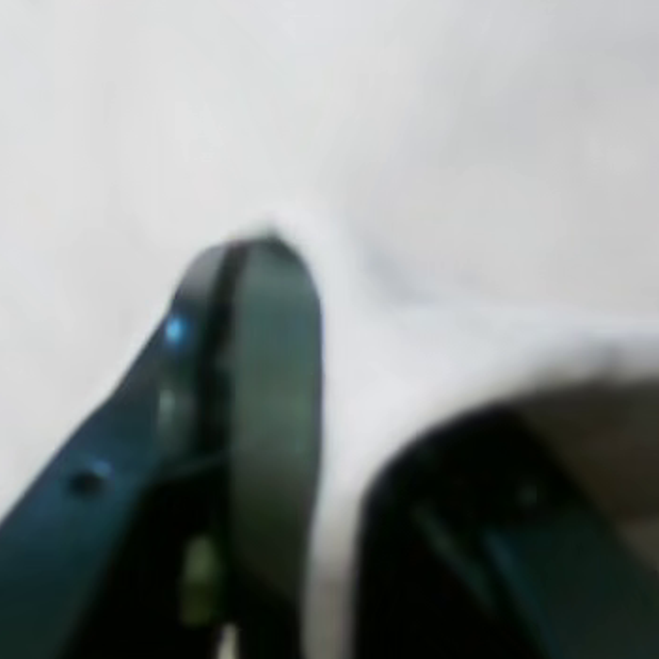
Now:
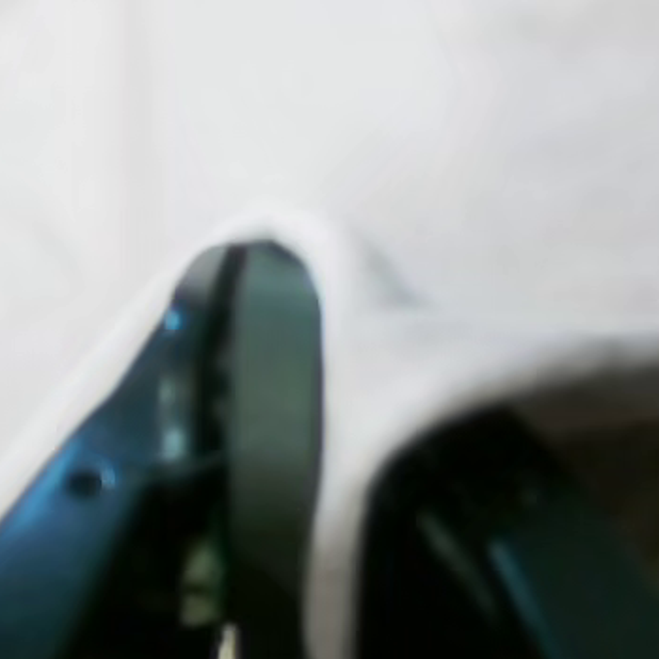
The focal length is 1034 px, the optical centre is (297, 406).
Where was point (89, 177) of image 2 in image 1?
out of view
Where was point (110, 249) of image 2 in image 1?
out of view
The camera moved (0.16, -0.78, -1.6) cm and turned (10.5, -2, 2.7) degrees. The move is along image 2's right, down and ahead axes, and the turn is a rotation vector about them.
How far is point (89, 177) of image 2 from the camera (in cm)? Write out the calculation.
Match in image 1: out of view, so can't triangulate
Depth by eye ≈ 28.5 cm
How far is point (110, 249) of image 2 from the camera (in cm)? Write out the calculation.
Match in image 1: out of view, so can't triangulate
Depth by eye ≈ 27.3 cm
